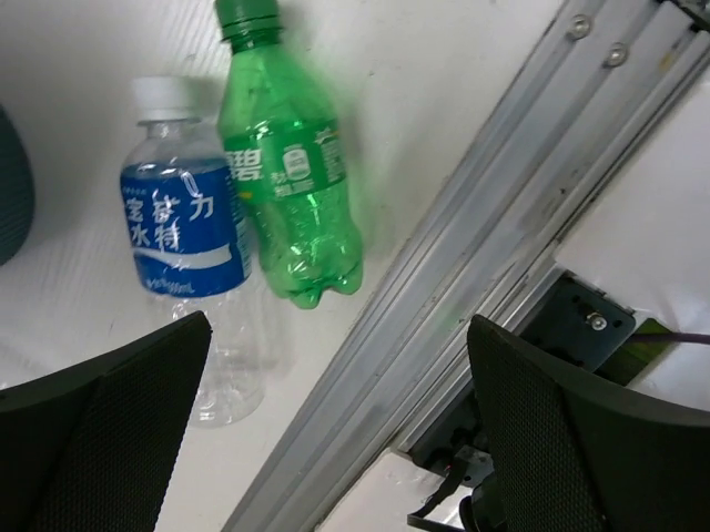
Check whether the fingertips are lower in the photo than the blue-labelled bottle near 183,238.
yes
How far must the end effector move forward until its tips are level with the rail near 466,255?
about 12.7 centimeters
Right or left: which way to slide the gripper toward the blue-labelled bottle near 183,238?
left
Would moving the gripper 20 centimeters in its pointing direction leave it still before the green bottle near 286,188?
no
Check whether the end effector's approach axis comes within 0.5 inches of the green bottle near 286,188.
no
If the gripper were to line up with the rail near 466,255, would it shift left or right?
right
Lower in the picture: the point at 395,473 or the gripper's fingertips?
the point at 395,473
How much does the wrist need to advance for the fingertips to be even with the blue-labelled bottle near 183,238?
about 7.3 centimeters
